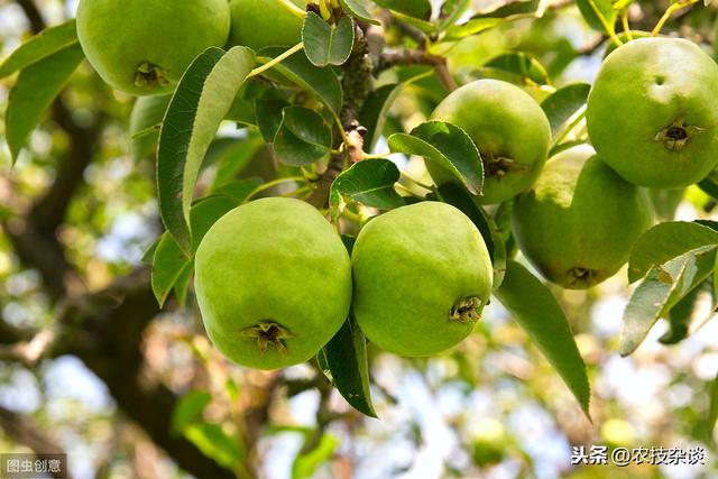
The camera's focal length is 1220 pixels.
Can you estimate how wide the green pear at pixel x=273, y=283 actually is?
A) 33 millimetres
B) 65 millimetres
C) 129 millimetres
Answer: B)
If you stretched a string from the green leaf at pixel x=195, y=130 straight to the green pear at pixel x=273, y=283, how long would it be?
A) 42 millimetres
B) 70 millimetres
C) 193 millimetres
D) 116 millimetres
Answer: B)
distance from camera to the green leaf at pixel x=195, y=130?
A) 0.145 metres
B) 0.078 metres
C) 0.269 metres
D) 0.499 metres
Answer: D)
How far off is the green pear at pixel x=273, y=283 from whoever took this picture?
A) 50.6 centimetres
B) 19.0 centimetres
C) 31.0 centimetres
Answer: A)
